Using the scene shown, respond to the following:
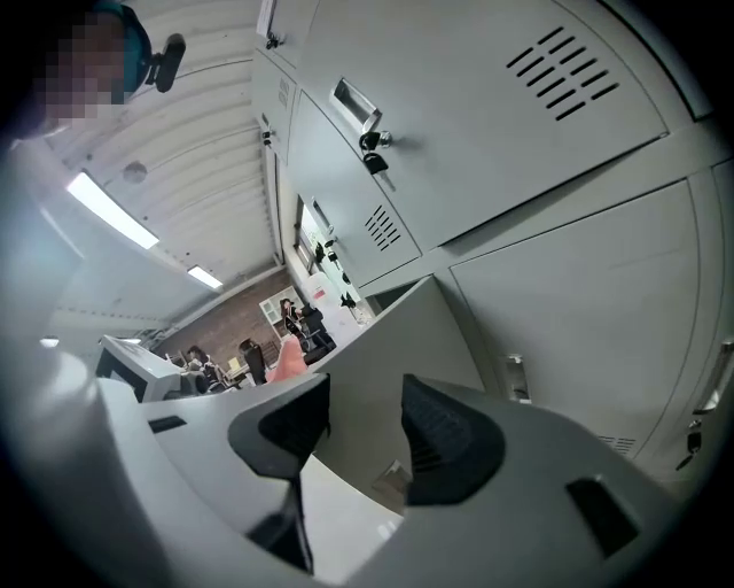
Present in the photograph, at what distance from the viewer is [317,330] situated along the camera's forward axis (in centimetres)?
260.8

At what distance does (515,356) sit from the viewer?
18.5cm

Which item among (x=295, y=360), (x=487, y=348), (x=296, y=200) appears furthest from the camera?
(x=296, y=200)

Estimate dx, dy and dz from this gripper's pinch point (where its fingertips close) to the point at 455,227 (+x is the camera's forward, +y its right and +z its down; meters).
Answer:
(0.067, 0.106, -0.121)

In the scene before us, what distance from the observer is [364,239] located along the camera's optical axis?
1.126 ft

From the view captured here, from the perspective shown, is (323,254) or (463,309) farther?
(323,254)

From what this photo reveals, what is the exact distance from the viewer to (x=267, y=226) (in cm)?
310.5

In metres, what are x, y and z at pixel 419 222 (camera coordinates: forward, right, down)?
(0.217, 0.070, -0.090)

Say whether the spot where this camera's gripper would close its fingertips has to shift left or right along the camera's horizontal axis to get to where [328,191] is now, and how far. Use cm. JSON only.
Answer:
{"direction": "left", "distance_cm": 7.8}

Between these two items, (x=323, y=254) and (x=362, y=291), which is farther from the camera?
(x=323, y=254)

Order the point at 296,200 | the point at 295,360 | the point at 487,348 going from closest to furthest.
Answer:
the point at 487,348 → the point at 295,360 → the point at 296,200

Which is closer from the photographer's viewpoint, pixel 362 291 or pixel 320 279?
pixel 362 291

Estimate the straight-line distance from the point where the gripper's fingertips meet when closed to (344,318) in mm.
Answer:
1785

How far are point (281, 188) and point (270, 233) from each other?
5.365 feet

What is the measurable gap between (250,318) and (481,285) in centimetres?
502.4

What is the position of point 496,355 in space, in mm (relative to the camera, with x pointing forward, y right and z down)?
(214, 193, 98)

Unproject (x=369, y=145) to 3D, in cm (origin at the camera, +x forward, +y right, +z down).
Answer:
(16.0, 0.4, -16.1)

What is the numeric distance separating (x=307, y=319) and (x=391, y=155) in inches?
111.40

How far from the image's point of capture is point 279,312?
427.2 centimetres

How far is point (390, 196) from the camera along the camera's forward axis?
0.233m

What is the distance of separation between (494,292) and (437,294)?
0.079 metres

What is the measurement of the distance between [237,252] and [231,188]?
1.829 metres

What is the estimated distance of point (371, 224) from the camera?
0.301 metres

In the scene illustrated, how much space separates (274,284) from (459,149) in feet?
16.223

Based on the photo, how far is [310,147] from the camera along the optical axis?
31.5 cm

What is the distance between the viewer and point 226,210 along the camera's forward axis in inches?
79.64

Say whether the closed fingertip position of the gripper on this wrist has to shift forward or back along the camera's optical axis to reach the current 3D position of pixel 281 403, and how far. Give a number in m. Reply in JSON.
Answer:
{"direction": "back", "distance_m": 0.050}
